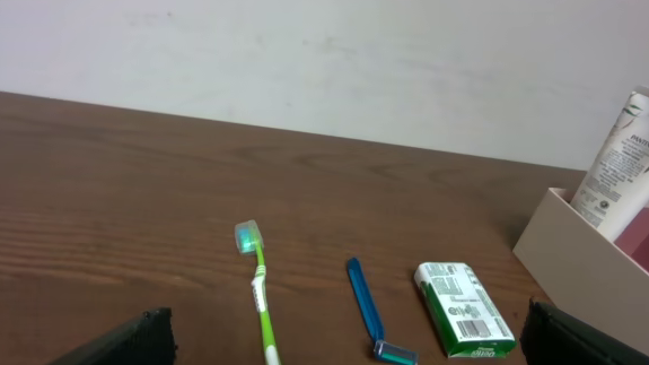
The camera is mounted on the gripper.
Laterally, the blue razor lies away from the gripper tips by 0.9 inches right.
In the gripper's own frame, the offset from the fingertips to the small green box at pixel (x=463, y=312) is 4.0 inches right, 5.8 inches down and 6.2 inches forward.
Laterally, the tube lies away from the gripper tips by 10.1 inches right.
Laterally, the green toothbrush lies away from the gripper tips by 2.5 inches left.
